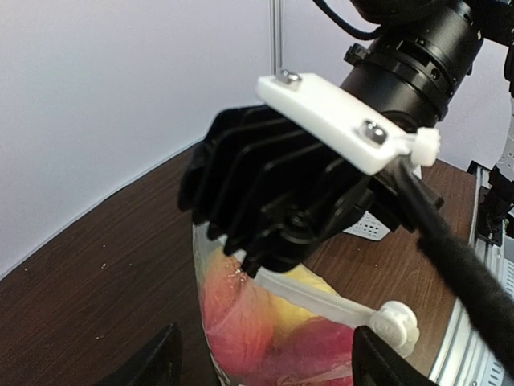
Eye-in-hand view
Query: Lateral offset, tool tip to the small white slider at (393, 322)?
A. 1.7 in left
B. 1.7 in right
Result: B
